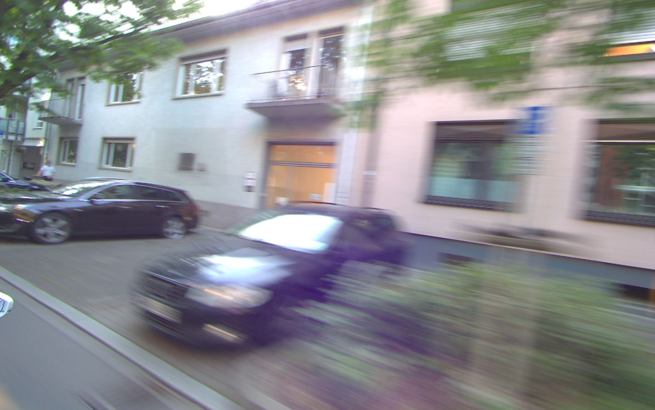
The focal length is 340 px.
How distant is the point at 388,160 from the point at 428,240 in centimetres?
227

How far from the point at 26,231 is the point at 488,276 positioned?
8.39m

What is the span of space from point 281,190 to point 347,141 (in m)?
3.75

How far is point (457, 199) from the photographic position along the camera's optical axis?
808 centimetres

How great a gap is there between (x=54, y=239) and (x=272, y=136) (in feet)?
20.8

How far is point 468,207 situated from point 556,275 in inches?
232

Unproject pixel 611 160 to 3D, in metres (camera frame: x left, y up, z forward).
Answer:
(-8.05, 1.48, 9.61)

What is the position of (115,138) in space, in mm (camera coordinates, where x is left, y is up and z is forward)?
(10317, 3533, 16282)

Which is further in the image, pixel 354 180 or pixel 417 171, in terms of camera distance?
pixel 354 180

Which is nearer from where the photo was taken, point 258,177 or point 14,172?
point 258,177

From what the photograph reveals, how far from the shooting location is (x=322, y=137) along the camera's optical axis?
33.1 feet

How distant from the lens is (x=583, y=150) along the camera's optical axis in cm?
675

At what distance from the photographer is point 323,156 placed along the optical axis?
576 inches

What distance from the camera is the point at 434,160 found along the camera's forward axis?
891 centimetres

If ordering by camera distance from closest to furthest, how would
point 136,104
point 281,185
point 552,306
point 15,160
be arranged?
point 552,306, point 281,185, point 136,104, point 15,160

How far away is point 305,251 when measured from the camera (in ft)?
12.9

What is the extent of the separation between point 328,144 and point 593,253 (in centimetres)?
687

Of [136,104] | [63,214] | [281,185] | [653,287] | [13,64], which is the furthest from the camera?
[136,104]

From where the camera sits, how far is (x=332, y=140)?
32.5ft

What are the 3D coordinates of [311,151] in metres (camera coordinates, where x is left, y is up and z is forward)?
(0.71, 2.47, 13.87)

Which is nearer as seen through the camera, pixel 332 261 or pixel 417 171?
pixel 332 261

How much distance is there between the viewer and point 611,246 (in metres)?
6.44

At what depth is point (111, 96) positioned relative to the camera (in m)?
17.1
